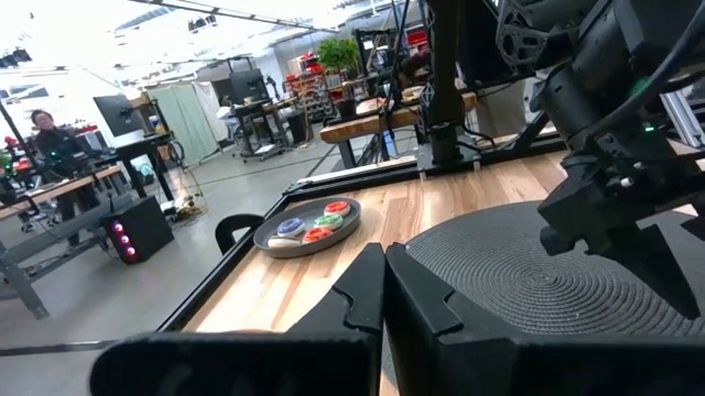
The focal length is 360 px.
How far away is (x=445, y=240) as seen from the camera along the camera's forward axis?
0.500 metres

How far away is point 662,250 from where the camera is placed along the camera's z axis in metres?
0.266

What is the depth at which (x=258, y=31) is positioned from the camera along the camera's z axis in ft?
16.719

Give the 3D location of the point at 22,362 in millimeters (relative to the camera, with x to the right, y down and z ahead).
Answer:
(-2068, 1004, 2203)

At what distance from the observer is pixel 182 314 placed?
0.482 m

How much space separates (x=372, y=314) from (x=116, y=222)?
3678 millimetres

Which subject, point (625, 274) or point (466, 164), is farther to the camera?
point (466, 164)

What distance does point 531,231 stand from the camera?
0.460 m

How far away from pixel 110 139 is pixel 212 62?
2.113m

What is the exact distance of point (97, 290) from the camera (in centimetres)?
288.6

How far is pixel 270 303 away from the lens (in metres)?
0.476

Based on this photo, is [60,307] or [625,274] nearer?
[625,274]

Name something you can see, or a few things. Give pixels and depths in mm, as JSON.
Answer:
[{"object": "wooden table", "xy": [441, 204], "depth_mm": 618}, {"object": "dark woven mat", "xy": [496, 259], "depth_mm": 427}]

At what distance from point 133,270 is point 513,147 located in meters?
3.328

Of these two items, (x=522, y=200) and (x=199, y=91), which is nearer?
(x=522, y=200)

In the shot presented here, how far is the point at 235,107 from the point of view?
4.938m

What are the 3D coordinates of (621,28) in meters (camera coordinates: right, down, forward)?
(0.170, -0.111, 0.225)

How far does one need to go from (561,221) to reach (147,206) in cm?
372.2
